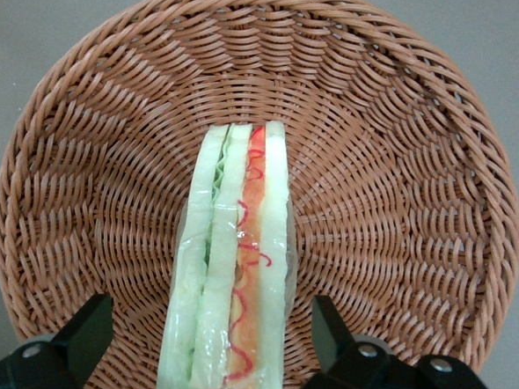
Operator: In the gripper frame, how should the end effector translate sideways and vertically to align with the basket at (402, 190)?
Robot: 12.0cm right, 4.2cm up
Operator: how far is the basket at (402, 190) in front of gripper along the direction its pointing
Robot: 6.8cm
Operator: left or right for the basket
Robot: right
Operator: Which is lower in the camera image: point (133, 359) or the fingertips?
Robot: point (133, 359)
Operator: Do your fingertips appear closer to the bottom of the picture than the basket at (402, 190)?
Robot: yes
